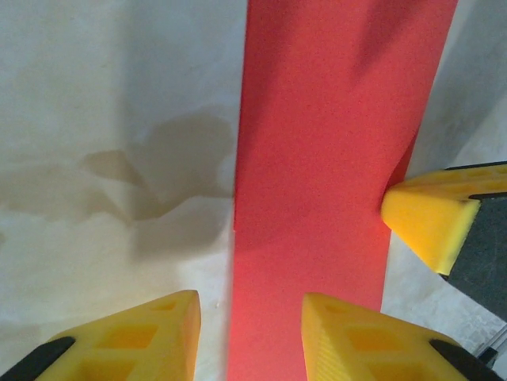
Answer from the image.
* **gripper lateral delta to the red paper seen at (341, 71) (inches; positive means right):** 1.2
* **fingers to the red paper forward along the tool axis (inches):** 1.8
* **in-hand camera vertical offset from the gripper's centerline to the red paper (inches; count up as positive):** 2.5
